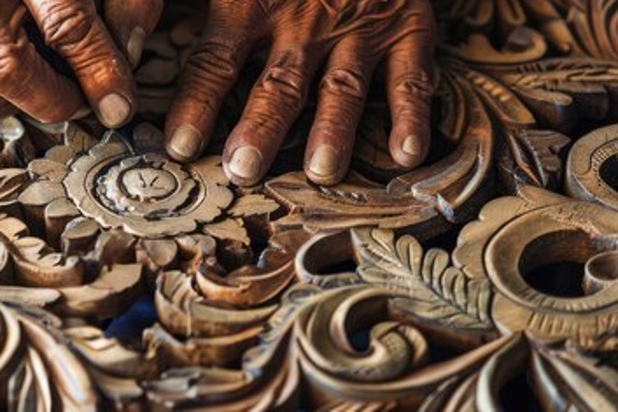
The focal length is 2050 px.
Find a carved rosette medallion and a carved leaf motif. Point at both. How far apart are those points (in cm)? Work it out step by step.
Carved rosette medallion: at (147, 191), depth ≈ 85.2 cm
Carved leaf motif: at (422, 279), depth ≈ 80.8 cm
Gap across the image ≈ 11.5 cm
Depth gap = 85.2 − 80.8 = 4.4 cm
Distance = √(gap across the image² + depth gap²) = √(11.5² + 4.4²) = 12.3 cm
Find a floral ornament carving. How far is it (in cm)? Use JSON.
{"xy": [140, 202], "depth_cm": 84.9}
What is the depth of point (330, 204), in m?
0.847
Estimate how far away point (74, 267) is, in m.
0.812
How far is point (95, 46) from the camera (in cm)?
85.5
